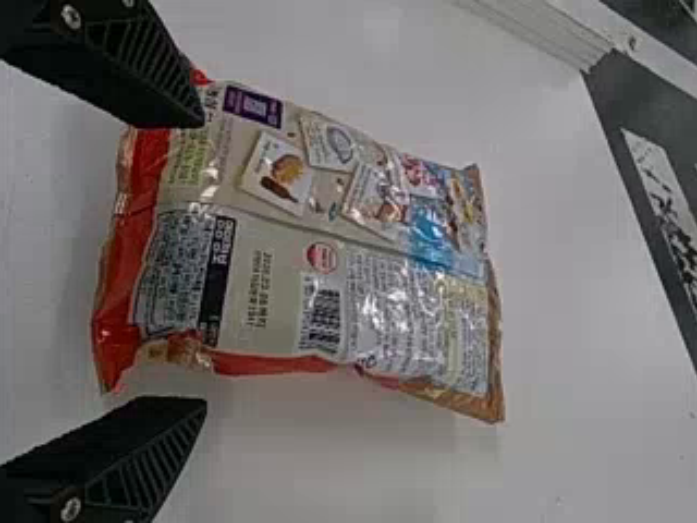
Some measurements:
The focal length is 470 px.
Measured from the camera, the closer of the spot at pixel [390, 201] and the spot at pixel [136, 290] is the spot at pixel [136, 290].
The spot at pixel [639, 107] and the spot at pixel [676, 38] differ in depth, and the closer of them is the spot at pixel [639, 107].
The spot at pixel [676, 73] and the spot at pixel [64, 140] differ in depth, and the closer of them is the spot at pixel [64, 140].
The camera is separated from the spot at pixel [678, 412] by 0.371 meters.
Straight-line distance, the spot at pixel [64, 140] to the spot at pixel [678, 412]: 0.469 meters.
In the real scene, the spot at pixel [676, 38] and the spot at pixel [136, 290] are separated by 5.029 meters, point to point.
